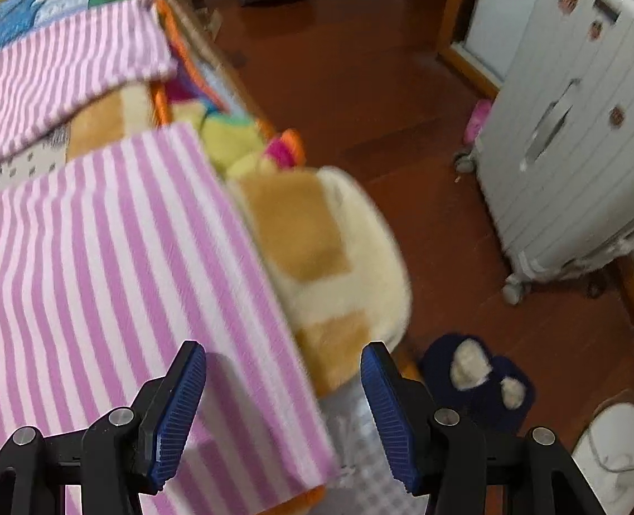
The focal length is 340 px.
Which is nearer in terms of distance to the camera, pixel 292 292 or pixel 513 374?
pixel 292 292

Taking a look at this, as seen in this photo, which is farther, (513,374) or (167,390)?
(513,374)

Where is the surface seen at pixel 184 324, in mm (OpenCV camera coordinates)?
(-51, 26, 124)

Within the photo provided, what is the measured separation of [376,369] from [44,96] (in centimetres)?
34.6

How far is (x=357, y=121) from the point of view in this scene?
888 mm

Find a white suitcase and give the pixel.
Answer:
(586,131)

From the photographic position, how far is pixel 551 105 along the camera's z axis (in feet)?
1.432

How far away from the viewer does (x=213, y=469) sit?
0.360 feet

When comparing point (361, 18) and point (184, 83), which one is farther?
point (361, 18)

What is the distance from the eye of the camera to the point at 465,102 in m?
0.936

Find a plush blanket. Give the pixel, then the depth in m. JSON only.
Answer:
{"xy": [330, 254], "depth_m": 0.192}

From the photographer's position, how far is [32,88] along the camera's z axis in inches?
8.92

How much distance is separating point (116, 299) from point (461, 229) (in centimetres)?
76.4

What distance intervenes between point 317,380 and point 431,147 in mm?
829

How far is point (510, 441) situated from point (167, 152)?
0.598ft

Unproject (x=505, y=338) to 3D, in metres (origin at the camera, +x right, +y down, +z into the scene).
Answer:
(0.413, 0.168, 0.654)

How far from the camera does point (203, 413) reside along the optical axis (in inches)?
4.53

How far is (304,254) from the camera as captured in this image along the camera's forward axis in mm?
178

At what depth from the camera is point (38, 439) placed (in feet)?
0.170

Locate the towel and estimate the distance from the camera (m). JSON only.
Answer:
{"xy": [68, 287], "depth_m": 0.122}
